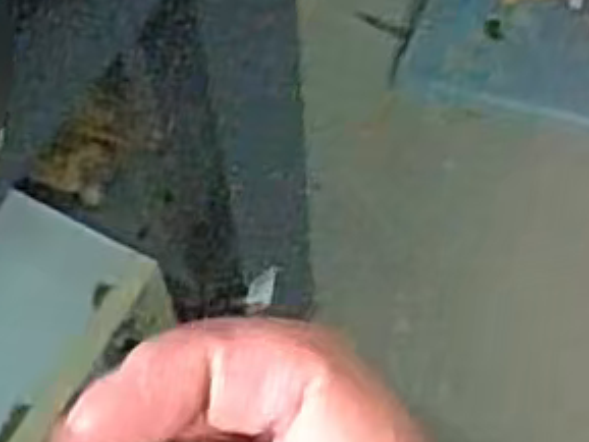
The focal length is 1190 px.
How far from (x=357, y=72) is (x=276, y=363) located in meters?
1.116

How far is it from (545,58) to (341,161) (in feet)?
0.815

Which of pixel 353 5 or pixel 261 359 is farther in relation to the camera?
pixel 353 5

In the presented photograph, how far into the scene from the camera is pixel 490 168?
1229 millimetres

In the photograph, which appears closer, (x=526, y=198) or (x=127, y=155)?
(x=127, y=155)

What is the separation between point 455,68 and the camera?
4.210ft

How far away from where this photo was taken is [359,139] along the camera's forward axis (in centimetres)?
125.5

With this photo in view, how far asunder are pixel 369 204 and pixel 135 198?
29.3 centimetres

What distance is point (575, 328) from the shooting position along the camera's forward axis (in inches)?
44.86

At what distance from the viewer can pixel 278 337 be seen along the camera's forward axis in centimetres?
18.3

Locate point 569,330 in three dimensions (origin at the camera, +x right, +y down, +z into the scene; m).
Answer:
(0.265, 0.106, 1.140)

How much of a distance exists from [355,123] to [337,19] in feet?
0.423

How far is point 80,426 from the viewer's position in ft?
0.598

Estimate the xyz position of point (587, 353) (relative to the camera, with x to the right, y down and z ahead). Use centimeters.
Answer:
(27.9, 12.6, 112.7)

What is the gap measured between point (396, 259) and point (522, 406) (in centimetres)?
19.6

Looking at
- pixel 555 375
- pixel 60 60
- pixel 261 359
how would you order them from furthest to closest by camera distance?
pixel 555 375
pixel 60 60
pixel 261 359

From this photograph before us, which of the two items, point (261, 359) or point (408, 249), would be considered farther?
point (408, 249)

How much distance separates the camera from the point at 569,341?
1.137 meters

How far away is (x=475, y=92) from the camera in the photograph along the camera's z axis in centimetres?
126.8

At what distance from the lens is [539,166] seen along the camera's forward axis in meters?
1.222

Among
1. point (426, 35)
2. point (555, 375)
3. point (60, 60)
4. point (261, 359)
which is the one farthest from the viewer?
point (426, 35)

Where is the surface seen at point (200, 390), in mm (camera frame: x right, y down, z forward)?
(-14, 26, 183)

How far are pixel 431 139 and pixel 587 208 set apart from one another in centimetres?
17.7
